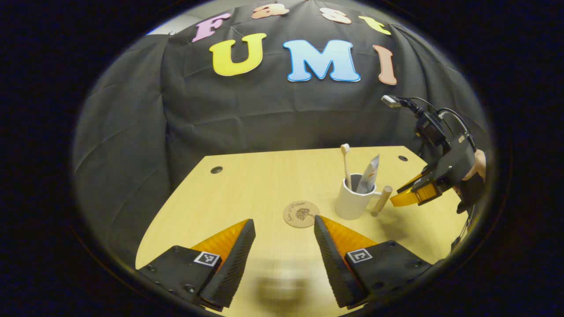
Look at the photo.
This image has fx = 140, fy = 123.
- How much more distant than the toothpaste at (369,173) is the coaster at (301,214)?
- 8.2 centimeters
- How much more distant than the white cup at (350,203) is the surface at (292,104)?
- 41.2 centimeters
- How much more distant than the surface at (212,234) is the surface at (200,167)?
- 31.9 centimeters
